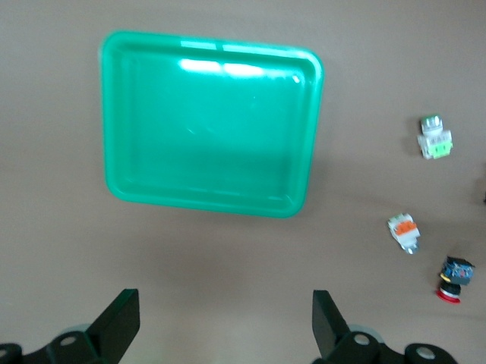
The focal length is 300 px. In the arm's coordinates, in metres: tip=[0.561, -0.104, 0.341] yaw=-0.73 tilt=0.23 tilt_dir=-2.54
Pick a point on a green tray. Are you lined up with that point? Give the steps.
Green tray: pixel (213, 45)
Going straight down, the gripper lands at: (250, 159)
Offset right in the picture ≈ -0.048 m
Offset up in the picture ≈ 0.174 m
Picture right, in the arm's axes = (cos(yaw), sin(yaw)) = (cos(-0.73), sin(-0.73)) = (0.745, -0.667)
Picture up, in the arm's axes = (-sin(yaw), cos(yaw)) = (0.667, 0.745)
Move = offset right × picture right + offset up × picture up = -0.048 × (0.745, -0.667) + 0.174 × (0.667, 0.745) = (0.080, 0.162) m
Target = tip + move = (0.561, -0.104) + (0.080, 0.162) = (0.641, 0.058) m
Length of the move = √(0.080² + 0.162²) = 0.181 m
Lined up (within 0.02 m)? 0.181 ≥ 0.02, so no
